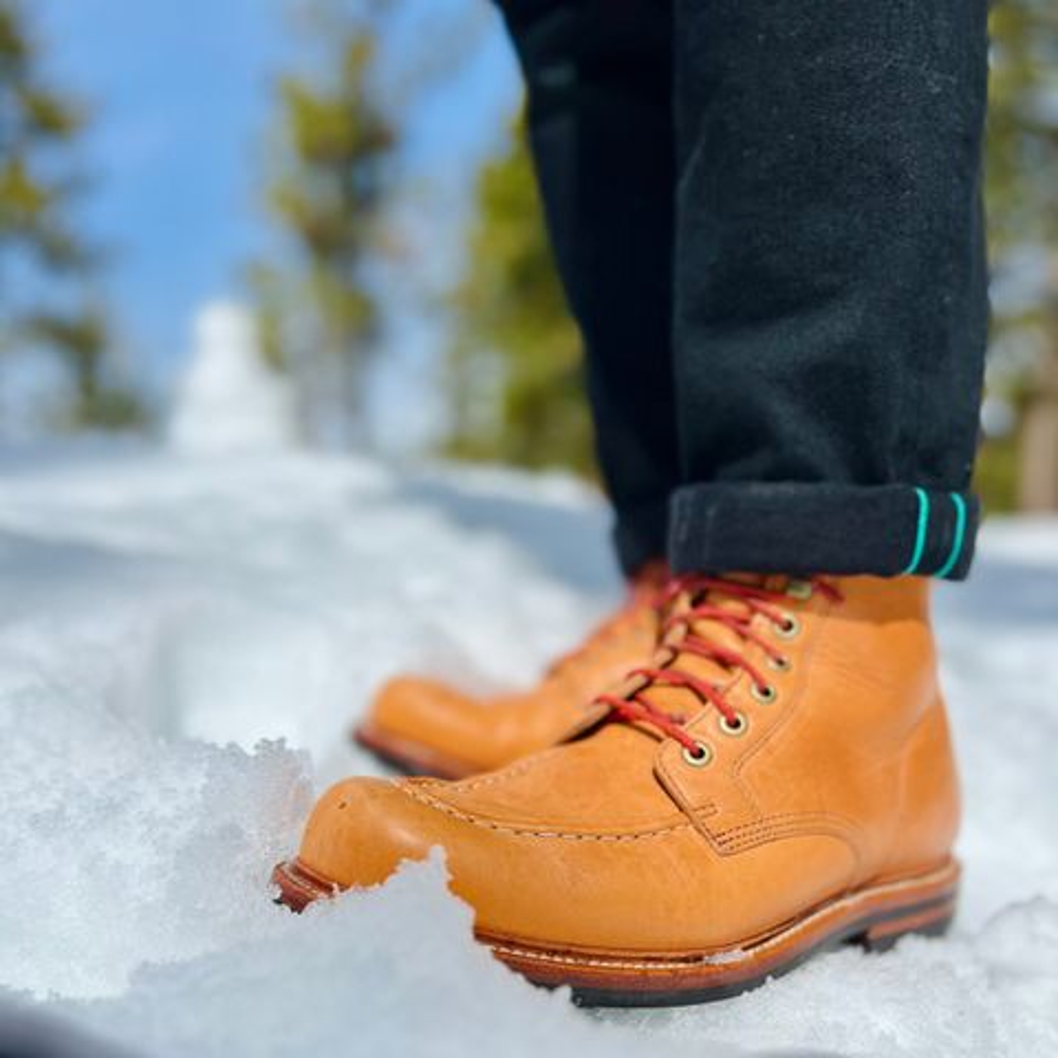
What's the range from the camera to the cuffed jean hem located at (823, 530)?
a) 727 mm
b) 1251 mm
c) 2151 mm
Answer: a)
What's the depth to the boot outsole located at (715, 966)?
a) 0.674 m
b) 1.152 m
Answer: a)
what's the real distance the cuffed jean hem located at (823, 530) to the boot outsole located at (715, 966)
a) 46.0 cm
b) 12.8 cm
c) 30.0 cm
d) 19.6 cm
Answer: d)
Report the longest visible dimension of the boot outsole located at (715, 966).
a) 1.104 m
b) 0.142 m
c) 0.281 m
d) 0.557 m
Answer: c)
